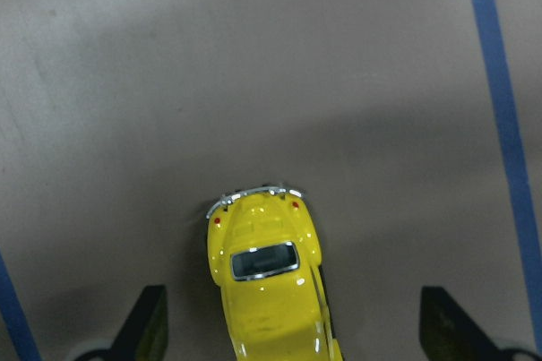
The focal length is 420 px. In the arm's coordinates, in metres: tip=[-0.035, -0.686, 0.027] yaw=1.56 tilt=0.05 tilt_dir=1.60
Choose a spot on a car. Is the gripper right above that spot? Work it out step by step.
Car: at (264, 249)
Where the gripper would land: (289, 296)
Gap right in the picture: about -0.010 m
Gap up in the picture: about 0.018 m
Picture right, in the arm's axes = (cos(yaw), sin(yaw)) = (cos(1.56), sin(1.56)) = (0.011, 1.000)
Picture up, in the arm's axes = (-sin(yaw), cos(yaw)) = (-1.000, 0.011)
Move = gap right * picture right + gap up * picture up = -0.010 * (0.011, 1.000) + 0.018 * (-1.000, 0.011) = (-0.018, -0.010) m
New position = tip + move = (-0.035, -0.686) + (-0.018, -0.010) = (-0.053, -0.696) m
Length of the move = sqrt((-0.018)^2 + (-0.010)^2) = 0.021 m
Lined up (within 0.02 m)? 0.021 >= 0.02, so no
